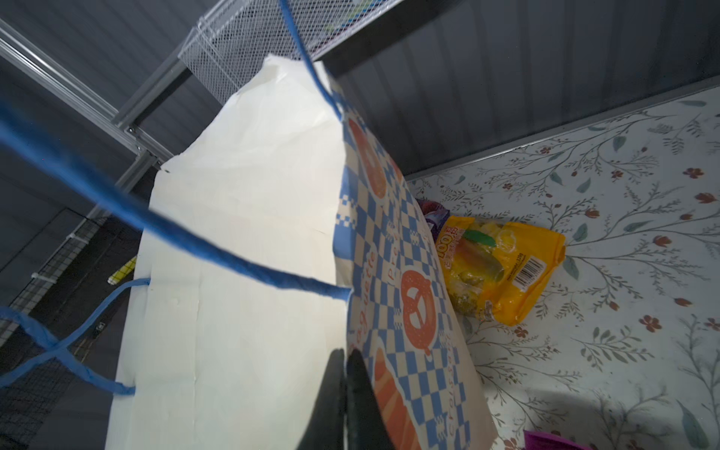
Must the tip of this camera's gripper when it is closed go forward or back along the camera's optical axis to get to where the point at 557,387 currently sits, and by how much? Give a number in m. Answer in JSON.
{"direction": "forward", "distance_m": 0.208}

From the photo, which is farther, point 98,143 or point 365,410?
point 98,143

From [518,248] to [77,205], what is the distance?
2.938 feet

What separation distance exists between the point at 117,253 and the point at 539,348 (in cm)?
85.8

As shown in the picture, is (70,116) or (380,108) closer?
(380,108)

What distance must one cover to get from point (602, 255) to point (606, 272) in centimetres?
2.4

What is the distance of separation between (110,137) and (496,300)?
3.078 feet

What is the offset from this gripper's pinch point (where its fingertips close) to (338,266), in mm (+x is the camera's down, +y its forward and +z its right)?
(-34, 1, -2)

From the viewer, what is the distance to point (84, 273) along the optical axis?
56.1 centimetres

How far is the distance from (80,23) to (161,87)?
164mm

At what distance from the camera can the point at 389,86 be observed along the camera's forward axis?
498mm

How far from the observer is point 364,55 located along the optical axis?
46.0 centimetres

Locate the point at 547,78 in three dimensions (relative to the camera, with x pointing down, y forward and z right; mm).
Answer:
(-232, 444, 355)

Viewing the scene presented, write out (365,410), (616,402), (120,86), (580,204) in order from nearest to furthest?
(365,410) → (616,402) → (580,204) → (120,86)

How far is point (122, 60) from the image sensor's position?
0.544 metres

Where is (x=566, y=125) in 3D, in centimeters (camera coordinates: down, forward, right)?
(-16.6, 47.7, 41.7)

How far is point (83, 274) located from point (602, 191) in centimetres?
100.6

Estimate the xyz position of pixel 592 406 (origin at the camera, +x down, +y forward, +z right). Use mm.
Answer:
(195, 280, 274)

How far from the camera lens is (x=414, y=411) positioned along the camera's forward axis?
0.104 m

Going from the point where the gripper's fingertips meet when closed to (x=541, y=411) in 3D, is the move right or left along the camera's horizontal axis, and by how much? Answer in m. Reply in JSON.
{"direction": "right", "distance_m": 0.233}

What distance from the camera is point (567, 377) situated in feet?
0.992

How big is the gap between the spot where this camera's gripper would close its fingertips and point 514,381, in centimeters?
35.1

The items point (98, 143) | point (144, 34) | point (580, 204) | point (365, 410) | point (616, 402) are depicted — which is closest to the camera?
point (365, 410)

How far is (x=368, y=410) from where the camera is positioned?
6.4cm

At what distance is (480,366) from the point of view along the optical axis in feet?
1.161

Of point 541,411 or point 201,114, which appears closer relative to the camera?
point 541,411

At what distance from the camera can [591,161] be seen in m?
0.416
